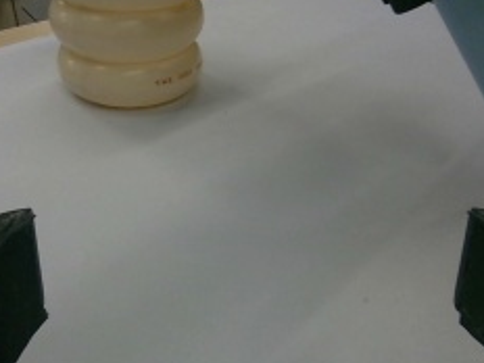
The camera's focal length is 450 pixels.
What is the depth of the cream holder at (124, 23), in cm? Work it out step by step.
Actual size ≈ 9.7 cm
Opposite edges: (51, 26), (201, 26)
Size in pixels = 201 − 51 = 150 px
Depth = focal length × actual size ÷ size in pixels = 450 × 9.7 ÷ 150 = 29.1 cm
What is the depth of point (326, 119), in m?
0.32
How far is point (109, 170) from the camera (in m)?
0.26
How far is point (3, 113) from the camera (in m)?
0.30
